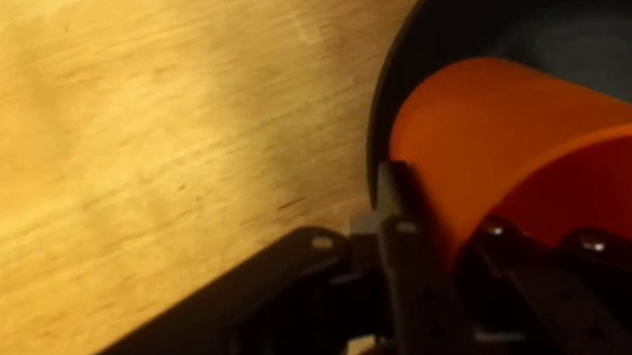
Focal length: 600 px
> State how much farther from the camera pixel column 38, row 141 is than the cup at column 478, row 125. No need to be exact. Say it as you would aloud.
Five inches.
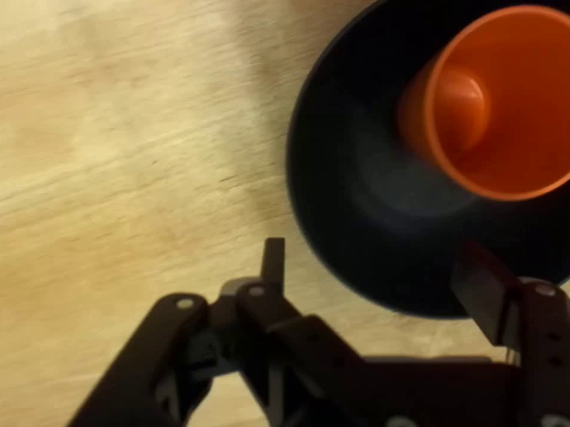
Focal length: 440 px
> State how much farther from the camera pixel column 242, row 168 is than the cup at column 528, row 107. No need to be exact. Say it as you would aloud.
Three inches.
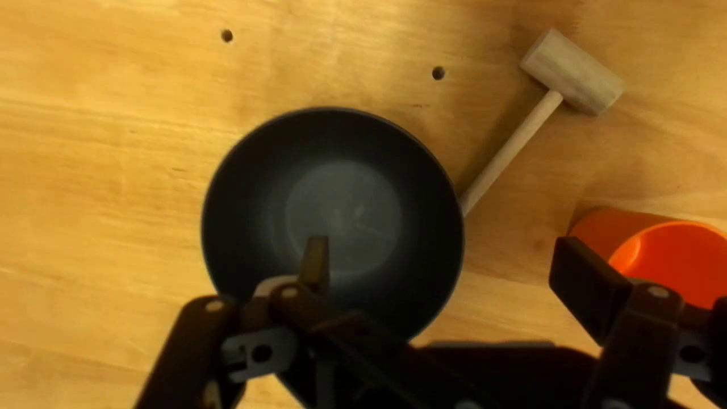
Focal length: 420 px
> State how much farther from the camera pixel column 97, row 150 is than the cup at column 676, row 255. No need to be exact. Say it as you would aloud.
Three inches.
